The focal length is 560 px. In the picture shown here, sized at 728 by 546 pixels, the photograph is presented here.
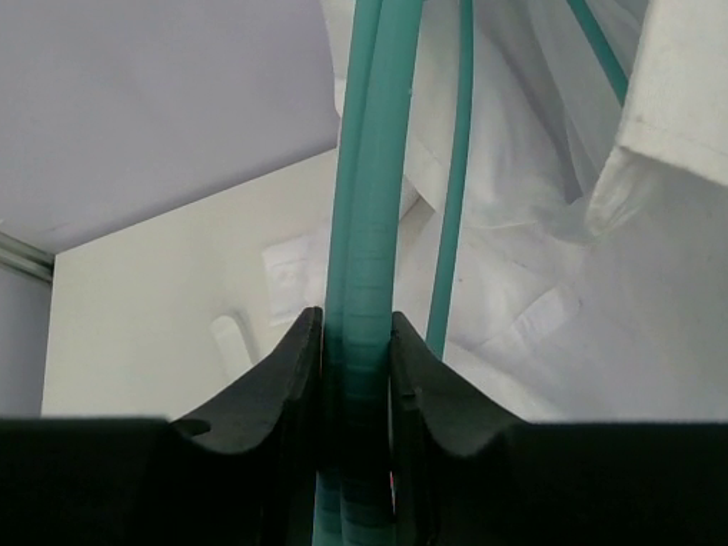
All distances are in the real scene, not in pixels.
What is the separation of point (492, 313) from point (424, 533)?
1.323 feet

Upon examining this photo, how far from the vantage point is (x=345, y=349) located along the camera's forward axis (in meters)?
0.119

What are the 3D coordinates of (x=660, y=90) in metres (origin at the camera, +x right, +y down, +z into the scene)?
(0.070, -0.043, 0.129)

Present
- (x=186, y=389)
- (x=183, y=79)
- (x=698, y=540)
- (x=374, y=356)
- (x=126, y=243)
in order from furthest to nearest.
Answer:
(x=126, y=243), (x=186, y=389), (x=183, y=79), (x=374, y=356), (x=698, y=540)

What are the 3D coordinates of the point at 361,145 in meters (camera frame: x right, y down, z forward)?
(-0.001, -0.028, 0.120)

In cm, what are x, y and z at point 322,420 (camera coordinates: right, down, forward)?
(-0.9, 3.1, 11.7)

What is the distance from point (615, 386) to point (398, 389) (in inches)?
12.78

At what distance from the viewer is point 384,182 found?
0.120 meters

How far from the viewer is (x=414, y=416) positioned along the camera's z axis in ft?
0.272

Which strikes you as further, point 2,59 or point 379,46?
point 2,59

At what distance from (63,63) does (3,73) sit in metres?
0.053

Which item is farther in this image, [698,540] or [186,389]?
[186,389]

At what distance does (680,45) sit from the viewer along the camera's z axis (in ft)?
0.422

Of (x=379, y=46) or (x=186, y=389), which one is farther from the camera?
(x=186, y=389)

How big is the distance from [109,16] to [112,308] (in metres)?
0.362

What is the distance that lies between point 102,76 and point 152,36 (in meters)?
0.071

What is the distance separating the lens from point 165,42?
0.494 m

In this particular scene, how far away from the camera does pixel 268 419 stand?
7.8 centimetres

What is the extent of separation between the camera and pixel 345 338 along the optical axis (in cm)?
11.9

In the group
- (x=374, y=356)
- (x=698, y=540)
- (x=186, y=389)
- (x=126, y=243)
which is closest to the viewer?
(x=698, y=540)

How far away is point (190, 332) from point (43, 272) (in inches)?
11.32

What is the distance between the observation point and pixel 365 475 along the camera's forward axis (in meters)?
0.116

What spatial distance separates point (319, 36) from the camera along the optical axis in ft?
1.710
